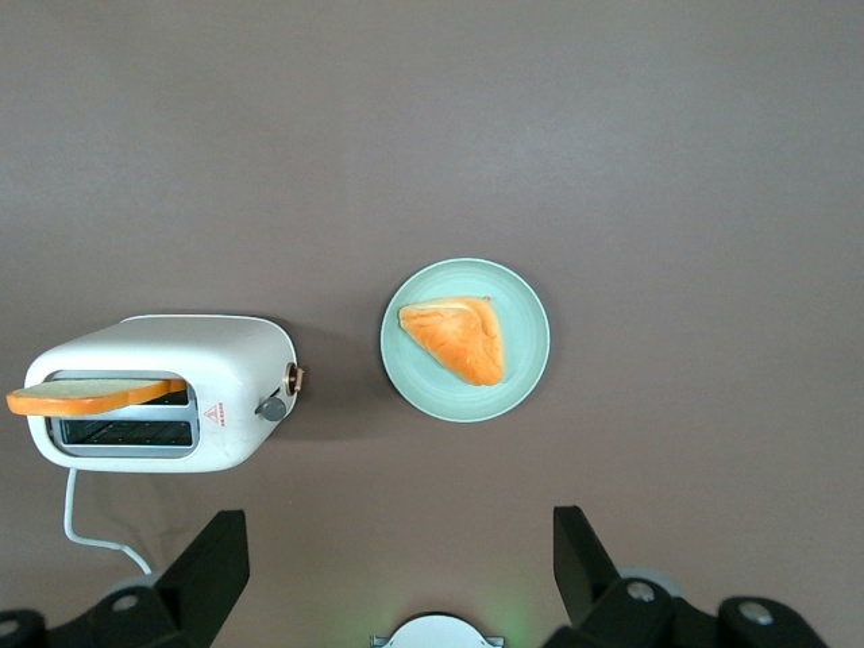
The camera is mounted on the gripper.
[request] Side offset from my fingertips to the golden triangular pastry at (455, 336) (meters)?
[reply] Right: 0.027 m.
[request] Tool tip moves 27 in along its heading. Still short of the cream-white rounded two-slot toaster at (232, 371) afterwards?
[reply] No.
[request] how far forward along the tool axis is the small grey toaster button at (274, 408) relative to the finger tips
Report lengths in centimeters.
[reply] 34.2 cm.
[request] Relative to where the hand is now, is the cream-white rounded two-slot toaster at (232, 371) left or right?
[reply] Left.
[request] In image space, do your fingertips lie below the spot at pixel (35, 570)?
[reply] No.
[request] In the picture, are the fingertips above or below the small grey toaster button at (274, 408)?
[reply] Below.
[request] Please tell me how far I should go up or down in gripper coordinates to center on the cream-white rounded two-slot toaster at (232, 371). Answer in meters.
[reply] Down: 0.034 m.
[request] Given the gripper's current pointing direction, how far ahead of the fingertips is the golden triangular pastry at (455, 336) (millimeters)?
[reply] 439 mm.
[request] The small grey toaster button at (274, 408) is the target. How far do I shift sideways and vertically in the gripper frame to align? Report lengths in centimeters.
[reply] Left: 15.1 cm, down: 7.2 cm.
